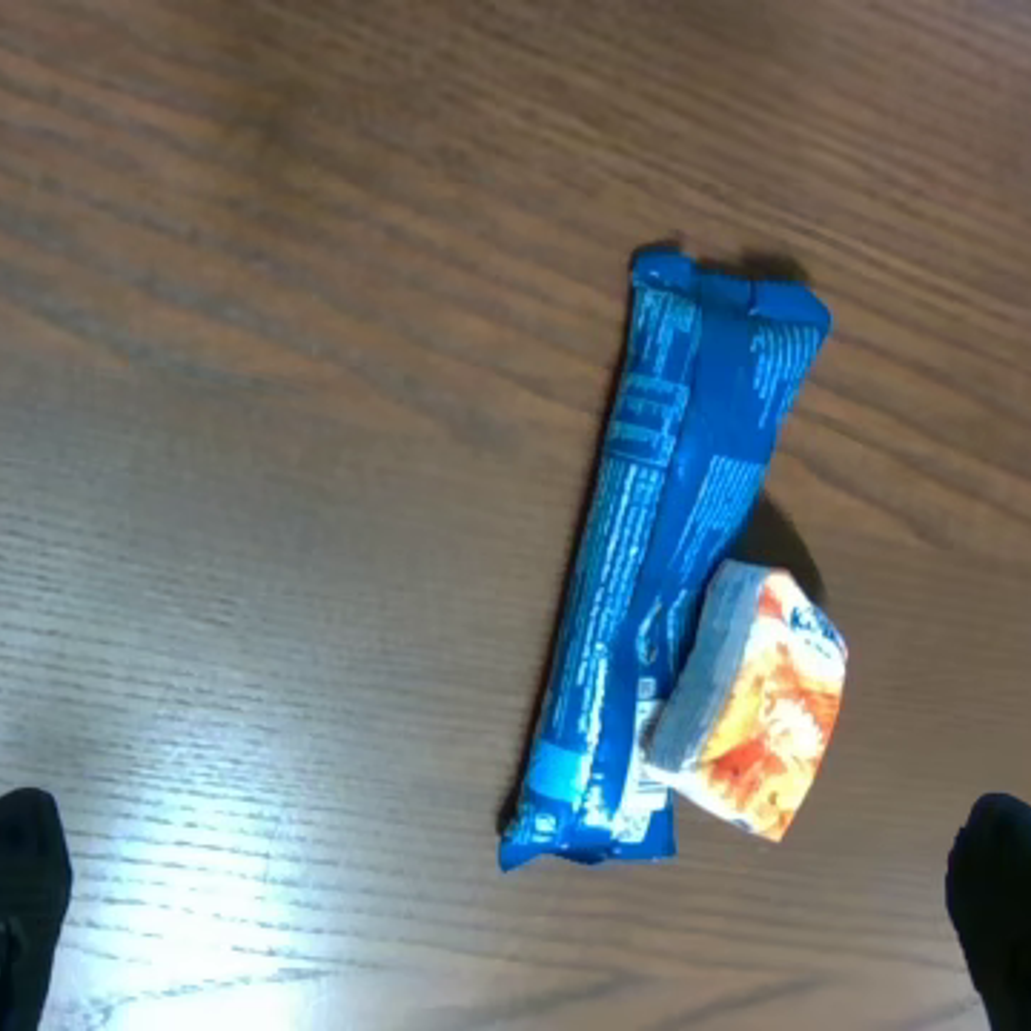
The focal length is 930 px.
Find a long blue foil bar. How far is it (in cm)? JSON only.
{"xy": [728, 330], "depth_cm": 27.1}
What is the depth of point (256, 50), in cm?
24.2
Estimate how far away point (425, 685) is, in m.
0.295
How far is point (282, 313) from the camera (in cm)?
25.8
